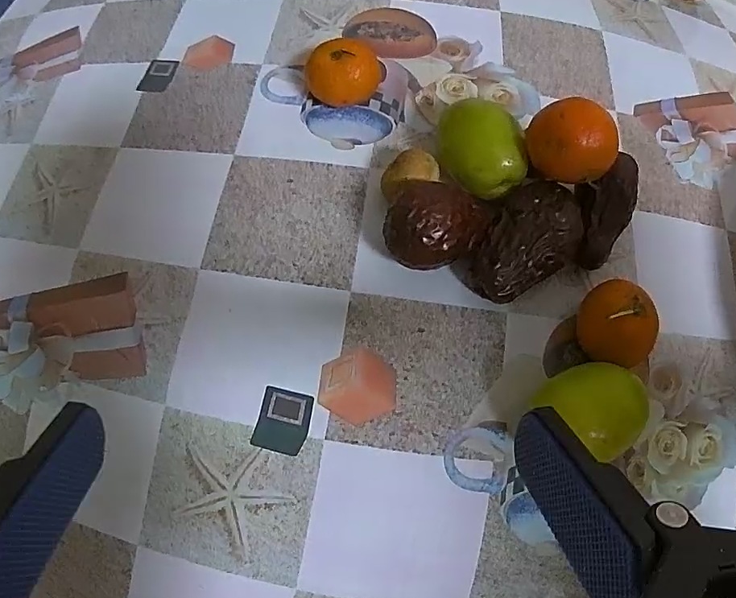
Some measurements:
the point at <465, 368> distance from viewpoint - 19.9 centimetres
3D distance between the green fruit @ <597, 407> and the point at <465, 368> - 5.8 centimetres
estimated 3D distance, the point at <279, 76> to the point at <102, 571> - 26.3 centimetres
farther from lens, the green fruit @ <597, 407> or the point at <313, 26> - the point at <313, 26>
